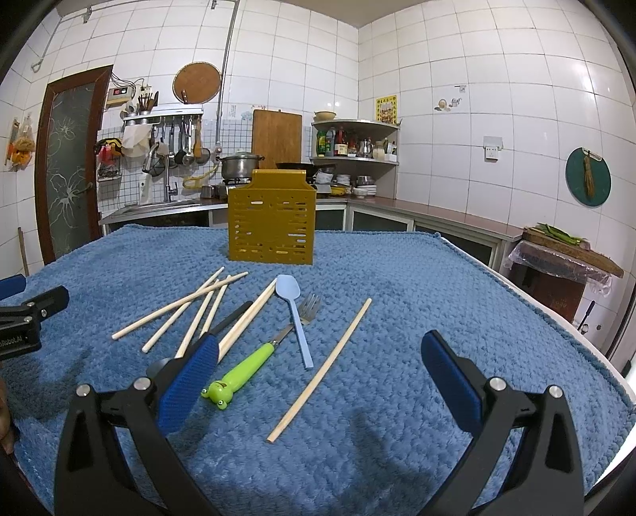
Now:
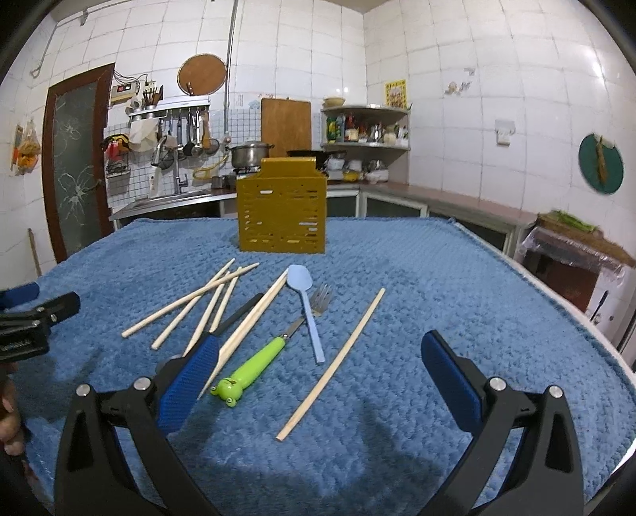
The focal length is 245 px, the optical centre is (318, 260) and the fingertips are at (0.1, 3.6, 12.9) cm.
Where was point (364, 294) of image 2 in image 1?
[351, 305]
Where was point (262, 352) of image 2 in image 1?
[251, 357]
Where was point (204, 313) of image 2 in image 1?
[194, 319]
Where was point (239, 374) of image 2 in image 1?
[230, 378]
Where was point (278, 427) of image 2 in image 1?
[268, 429]
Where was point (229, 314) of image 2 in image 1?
[218, 321]
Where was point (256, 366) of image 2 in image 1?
[246, 370]
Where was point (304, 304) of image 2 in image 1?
[293, 313]
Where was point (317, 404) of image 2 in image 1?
[307, 407]
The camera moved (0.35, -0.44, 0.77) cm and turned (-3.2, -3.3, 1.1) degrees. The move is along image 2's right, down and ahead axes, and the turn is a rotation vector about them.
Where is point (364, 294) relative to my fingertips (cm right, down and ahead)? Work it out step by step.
Same point in image 1: (351, 305)
Lens distortion: small
Corrected for the turn = (351, 305) rotated by (3.2, 3.3, -1.1) degrees = (366, 291)
Shift in y = 291 − 294 = -3 px, too small to triangulate
Depth by eye ≈ 29.7 cm
Right of the camera = (x − centre x) × depth / focal length = (364 − 318) × 29.7 / 245 = 5.6 cm
Down from the camera = (y − centre y) × depth / focal length = (294 − 260) × 29.7 / 245 = 4.1 cm
Offset = (right, down, depth) − fingertips = (5.6, 4.1, 29.7) − (0.1, 3.6, 12.9) = (5.5, 0.5, 16.8) cm
Between the fingers? no
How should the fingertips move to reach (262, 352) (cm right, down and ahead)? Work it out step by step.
Same point in image 1: (251, 357)
Lens distortion: too large to triangulate
Depth by eye ≈ 19.3 cm
Right of the camera ≈ -4.8 cm
Down from the camera ≈ 7.7 cm
Offset = (right, down, depth) − fingertips = (-4.8, 7.7, 19.3) − (0.1, 3.6, 12.9) = (-4.9, 4.1, 6.4) cm
Between the fingers? no
